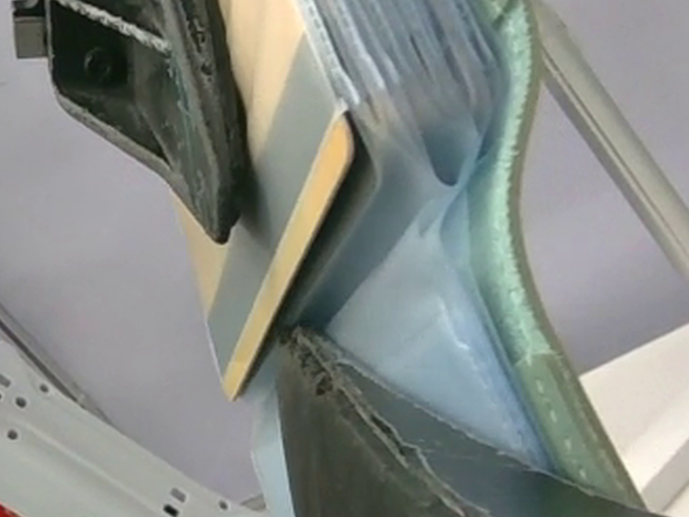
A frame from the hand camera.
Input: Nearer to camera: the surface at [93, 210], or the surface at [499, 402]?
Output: the surface at [499, 402]
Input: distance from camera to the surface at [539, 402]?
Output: 10.8 centimetres
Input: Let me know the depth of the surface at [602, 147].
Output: 54.1 centimetres
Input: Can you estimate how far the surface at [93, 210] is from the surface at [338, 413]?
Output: 65.2 centimetres
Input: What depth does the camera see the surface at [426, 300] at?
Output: 11.5 centimetres
